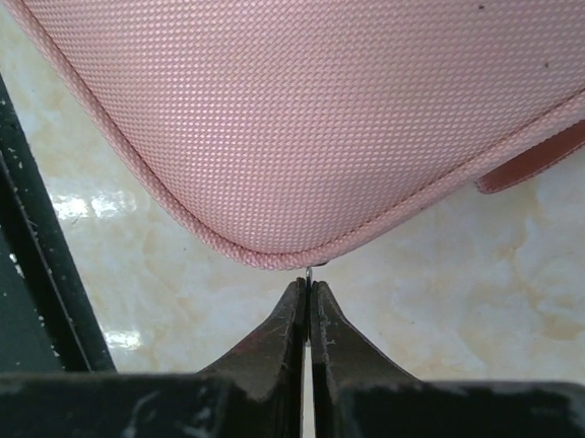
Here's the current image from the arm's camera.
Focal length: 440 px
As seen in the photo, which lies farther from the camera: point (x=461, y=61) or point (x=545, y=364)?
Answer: Point (x=545, y=364) is further.
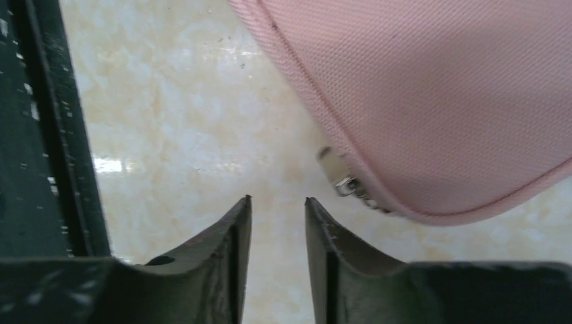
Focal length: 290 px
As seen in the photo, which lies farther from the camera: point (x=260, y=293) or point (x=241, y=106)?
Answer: Point (x=260, y=293) is further.
